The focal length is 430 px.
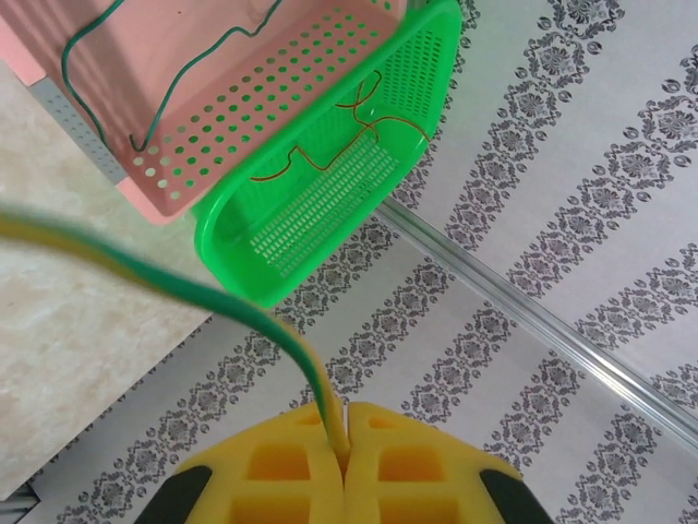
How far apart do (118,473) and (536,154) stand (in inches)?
29.16

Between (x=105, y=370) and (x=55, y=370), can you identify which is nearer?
(x=55, y=370)

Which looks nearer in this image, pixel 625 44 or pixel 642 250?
pixel 625 44

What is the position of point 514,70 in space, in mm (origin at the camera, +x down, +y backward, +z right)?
(-225, -491, 199)

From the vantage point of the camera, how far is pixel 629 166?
47.5cm

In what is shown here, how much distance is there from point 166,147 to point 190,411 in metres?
0.47

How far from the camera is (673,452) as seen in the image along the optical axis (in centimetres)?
66.7

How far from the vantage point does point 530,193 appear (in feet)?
1.96

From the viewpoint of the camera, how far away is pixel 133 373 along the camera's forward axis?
0.59 m

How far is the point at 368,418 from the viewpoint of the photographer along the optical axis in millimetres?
82

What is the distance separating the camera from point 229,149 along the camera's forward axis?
1.151ft

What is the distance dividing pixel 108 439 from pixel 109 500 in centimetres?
8.5

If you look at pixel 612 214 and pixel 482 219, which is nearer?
pixel 612 214

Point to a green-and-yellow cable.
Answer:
(218,297)

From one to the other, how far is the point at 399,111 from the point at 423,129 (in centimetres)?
4.2

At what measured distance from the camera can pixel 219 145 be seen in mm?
352

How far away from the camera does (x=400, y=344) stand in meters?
0.74

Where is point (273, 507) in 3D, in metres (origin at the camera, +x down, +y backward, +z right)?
(0.034, -0.060, -0.010)
